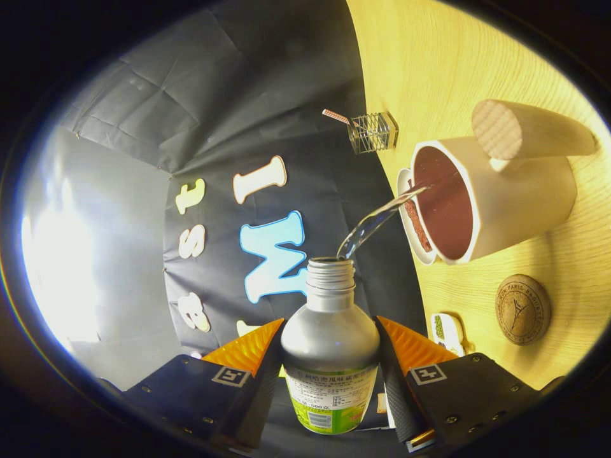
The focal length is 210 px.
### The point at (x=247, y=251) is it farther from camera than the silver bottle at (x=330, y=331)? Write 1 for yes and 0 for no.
1

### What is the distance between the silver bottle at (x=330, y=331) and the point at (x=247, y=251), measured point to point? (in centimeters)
~72.9 centimeters

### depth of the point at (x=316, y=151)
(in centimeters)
77.7 centimeters or so.

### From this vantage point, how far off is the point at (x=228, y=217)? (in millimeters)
I'd estimate 872 millimeters.

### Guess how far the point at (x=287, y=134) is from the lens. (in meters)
0.850 meters from the camera.

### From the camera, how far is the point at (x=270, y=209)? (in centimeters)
The point at (x=270, y=209) sits about 79.1 centimeters away.

